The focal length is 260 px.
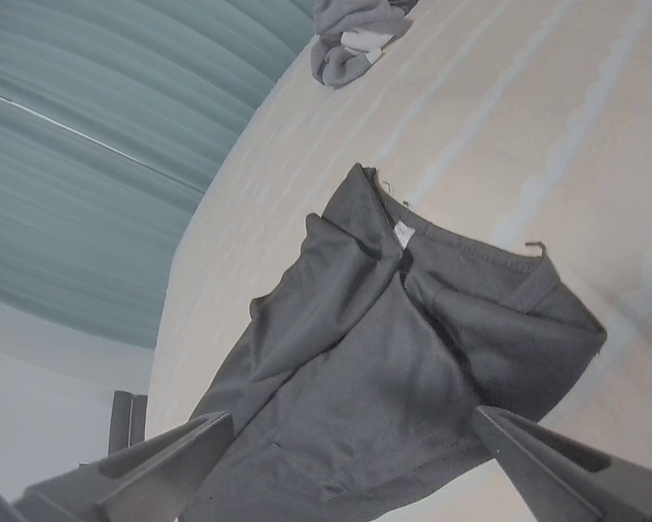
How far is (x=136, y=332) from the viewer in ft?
6.69

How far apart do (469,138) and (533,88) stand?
6.3 centimetres

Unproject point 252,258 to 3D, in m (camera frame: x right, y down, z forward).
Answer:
(-0.110, -0.004, 0.391)

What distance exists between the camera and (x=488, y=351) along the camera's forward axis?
102 mm

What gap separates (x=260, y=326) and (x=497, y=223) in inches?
8.79

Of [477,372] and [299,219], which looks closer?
[477,372]

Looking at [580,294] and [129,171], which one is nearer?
[580,294]

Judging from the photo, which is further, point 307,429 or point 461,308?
point 307,429

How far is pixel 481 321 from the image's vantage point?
109mm

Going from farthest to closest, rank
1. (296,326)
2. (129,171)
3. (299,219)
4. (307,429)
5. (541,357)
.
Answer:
1. (129,171)
2. (299,219)
3. (296,326)
4. (307,429)
5. (541,357)

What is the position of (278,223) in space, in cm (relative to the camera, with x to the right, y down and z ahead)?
(-6.6, -5.2, 36.5)

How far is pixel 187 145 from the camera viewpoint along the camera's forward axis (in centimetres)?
139.7

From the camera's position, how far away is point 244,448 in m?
0.22

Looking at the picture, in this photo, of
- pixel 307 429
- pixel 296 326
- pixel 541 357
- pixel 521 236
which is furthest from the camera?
pixel 296 326

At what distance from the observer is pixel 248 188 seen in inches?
22.58

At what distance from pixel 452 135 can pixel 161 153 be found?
5.500 ft

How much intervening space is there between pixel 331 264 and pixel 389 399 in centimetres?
11.6

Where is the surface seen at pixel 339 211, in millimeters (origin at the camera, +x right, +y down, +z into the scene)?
(12, -45, 235)

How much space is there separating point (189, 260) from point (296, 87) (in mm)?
654

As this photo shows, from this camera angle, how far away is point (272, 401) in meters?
0.21

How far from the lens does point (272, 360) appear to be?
218 mm

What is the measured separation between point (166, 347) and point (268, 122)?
2.406 feet

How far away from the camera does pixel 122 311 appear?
6.151ft
